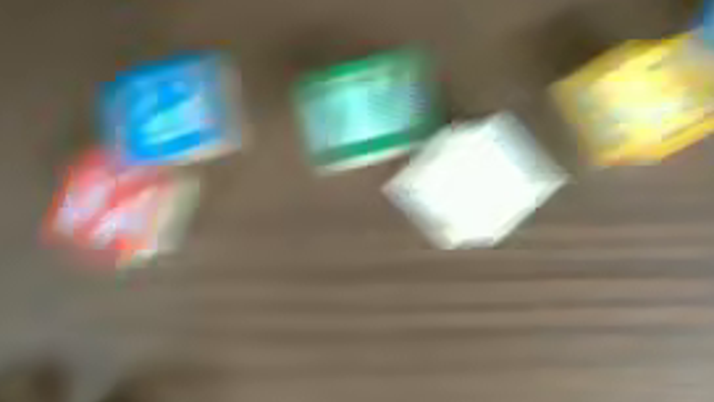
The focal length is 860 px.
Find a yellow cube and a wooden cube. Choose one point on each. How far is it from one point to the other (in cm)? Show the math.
Yellow cube: at (649, 98), depth: about 25.2 cm
Wooden cube: at (363, 101), depth: about 26.5 cm
Offset across the image: about 8.5 cm
Depth offset = 26.5 - 25.2 = 1.3 cm
Total distance = sqrt(offset across the image^2 + depth offset^2) = sqrt(8.5^2 + 1.3^2) = 8.6 cm
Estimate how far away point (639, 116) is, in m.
0.252
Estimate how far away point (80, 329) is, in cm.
31.1
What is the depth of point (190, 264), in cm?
30.5
